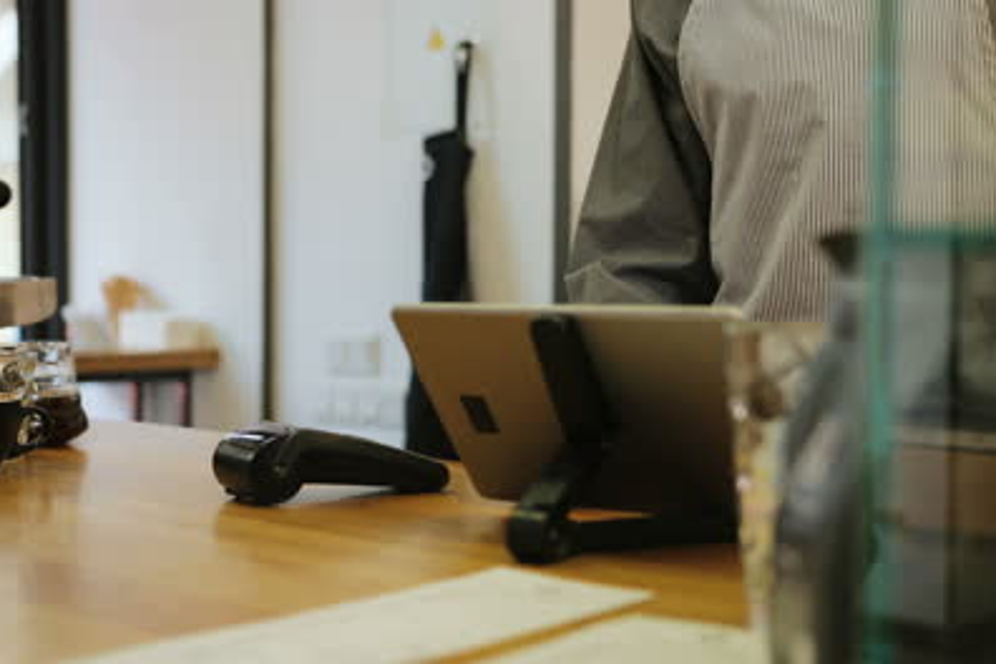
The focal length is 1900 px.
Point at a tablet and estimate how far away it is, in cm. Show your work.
Location: (632, 383)
Edge pixels: (413, 360), (730, 428)
Apparent size = √((730 − 413)² + (428 − 360)²) = 324 px
Physical size ≈ 22.0 cm
Distance = focal length × physical size / apparent size = 1900 × 22.0 / 324 = 129.0 cm
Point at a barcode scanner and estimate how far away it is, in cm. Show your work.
Location: (315, 461)
Edge pixels: (215, 461), (446, 469)
Apparent size = √((446 − 215)² + (469 − 461)²) = 231 px
Physical size ≈ 17.4 cm
Distance = focal length × physical size / apparent size = 1900 × 17.4 / 231 = 143.1 cm
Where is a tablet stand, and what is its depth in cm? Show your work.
Location: (582, 469)
Edge pixels: (536, 320), (612, 549)
Apparent size = √((612 − 536)² + (549 − 320)²) = 241 px
Physical size ≈ 15.8 cm
Distance = focal length × physical size / apparent size = 1900 × 15.8 / 241 = 124.6 cm
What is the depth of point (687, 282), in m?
1.98
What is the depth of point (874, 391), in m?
0.81
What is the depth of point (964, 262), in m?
0.82
